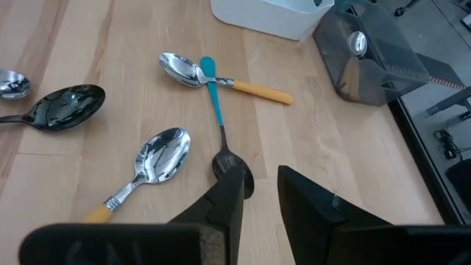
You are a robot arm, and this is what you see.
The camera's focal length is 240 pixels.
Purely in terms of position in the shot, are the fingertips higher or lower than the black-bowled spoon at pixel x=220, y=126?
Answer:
lower
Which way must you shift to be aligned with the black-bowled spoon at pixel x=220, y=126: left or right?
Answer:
left
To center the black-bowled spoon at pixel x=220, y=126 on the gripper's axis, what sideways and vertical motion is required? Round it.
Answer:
3 cm to the left and 4 cm down
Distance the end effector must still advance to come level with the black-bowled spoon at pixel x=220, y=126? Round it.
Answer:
roughly 17 cm
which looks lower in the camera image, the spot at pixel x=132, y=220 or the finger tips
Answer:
the spot at pixel x=132, y=220
